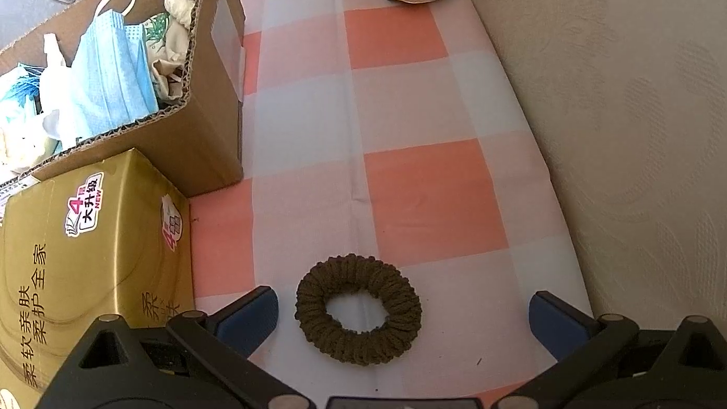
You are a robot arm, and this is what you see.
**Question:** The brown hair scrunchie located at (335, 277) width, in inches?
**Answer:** Looks like 1.8 inches.

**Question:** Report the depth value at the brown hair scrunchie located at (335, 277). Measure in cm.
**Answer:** Somewhere near 14.6 centimeters.

